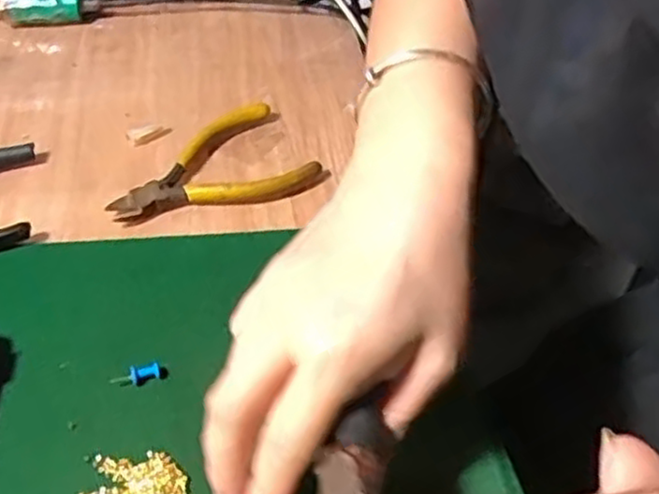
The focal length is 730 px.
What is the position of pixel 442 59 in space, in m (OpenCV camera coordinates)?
(0.043, -0.074, 0.289)

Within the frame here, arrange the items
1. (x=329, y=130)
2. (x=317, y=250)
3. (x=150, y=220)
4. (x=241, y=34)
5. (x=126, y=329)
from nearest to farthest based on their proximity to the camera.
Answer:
(x=317, y=250), (x=126, y=329), (x=150, y=220), (x=329, y=130), (x=241, y=34)

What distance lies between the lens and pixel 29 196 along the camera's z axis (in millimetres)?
407

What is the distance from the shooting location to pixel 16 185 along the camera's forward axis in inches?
16.24

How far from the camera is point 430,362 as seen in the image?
25.7 centimetres

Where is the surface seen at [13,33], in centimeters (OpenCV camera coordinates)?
(-25.0, -16.9, 53.4)

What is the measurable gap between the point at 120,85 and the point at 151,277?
0.181 meters

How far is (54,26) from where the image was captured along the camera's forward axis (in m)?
0.534

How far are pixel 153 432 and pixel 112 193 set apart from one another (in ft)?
0.511

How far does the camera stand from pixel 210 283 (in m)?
0.364

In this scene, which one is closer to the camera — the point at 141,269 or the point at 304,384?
the point at 304,384

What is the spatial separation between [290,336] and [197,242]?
0.142m

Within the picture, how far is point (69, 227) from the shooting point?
15.25 inches

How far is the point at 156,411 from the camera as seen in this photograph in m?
0.318

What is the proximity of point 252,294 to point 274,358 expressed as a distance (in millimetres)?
44

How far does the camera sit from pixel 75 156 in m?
0.432

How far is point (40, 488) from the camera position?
0.952 ft

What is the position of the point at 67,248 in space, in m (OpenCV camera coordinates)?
(-0.140, 0.001, 0.375)

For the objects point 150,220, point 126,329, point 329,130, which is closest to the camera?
point 126,329

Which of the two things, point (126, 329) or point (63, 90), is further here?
point (63, 90)

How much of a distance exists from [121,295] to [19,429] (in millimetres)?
81

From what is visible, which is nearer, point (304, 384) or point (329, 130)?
point (304, 384)
